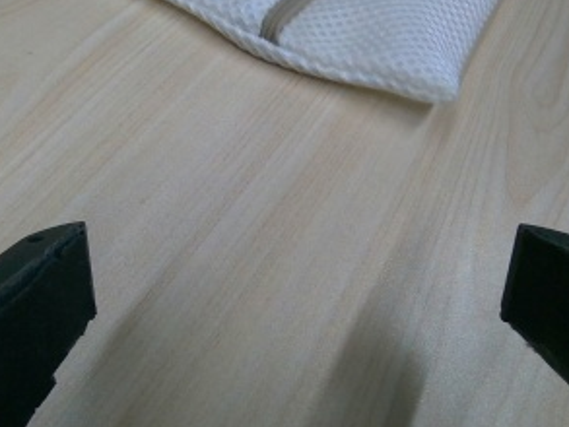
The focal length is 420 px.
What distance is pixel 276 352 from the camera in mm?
110

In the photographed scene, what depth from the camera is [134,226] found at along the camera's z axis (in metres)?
0.119

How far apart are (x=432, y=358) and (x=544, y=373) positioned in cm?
3.2

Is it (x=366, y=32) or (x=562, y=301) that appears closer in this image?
(x=562, y=301)

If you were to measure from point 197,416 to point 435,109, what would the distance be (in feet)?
0.431

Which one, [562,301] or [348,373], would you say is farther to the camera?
[348,373]

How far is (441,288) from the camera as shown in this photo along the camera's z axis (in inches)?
4.97

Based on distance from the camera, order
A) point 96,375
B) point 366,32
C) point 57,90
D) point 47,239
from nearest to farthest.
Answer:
1. point 47,239
2. point 96,375
3. point 57,90
4. point 366,32

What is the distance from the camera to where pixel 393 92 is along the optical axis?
15.8cm

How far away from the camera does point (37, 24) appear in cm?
14.9

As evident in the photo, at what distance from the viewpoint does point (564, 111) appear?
0.170m

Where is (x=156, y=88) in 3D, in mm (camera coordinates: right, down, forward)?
(-45, -44, 144)

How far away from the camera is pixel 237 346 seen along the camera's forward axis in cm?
10.9

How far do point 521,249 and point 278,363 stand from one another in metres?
0.062

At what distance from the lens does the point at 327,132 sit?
14.6 cm

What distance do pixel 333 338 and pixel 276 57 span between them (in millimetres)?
104

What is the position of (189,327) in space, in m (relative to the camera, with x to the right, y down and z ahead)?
(-0.025, 0.030, 0.109)

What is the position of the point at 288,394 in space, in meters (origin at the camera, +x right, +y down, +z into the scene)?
(0.001, 0.046, 0.106)

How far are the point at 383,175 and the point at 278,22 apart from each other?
0.252ft

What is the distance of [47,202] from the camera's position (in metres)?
0.118

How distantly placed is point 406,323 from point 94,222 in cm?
9.3

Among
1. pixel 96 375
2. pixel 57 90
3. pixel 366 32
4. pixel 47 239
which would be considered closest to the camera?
pixel 47 239

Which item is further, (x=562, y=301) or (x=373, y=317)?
(x=373, y=317)
